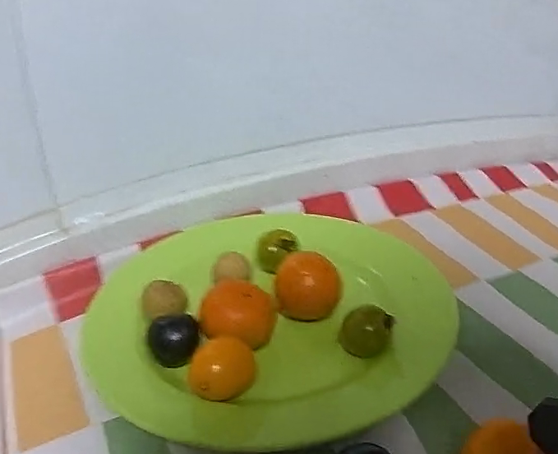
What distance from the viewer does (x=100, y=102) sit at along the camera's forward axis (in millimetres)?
332

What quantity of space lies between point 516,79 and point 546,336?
13.38 inches

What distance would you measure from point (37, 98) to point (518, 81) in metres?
0.47

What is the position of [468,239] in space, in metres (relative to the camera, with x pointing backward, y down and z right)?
(-0.388, 0.005, 0.151)

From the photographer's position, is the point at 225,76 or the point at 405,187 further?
the point at 405,187

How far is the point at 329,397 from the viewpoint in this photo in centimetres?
23.2

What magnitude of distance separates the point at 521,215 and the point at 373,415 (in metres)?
0.30

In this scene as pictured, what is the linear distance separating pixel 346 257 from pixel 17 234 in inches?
9.29

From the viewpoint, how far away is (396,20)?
0.41 m

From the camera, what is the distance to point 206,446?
0.20 m

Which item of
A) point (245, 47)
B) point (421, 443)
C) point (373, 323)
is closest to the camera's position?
point (421, 443)

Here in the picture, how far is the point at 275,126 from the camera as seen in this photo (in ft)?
1.32

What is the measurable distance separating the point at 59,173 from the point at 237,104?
0.457ft

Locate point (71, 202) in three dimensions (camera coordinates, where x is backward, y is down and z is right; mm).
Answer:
(-349, -24, -150)

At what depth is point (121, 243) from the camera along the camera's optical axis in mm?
361

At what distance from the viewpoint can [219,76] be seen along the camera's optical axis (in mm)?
366

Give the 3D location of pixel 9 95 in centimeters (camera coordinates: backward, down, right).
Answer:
(-29.8, -9.9, -17.6)

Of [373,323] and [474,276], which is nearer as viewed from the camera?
[373,323]

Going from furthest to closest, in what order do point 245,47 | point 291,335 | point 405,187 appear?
point 405,187
point 245,47
point 291,335

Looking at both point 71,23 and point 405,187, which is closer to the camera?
point 71,23

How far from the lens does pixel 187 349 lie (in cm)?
25.7

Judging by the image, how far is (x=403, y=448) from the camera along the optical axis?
0.21 meters

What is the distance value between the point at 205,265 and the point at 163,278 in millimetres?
30
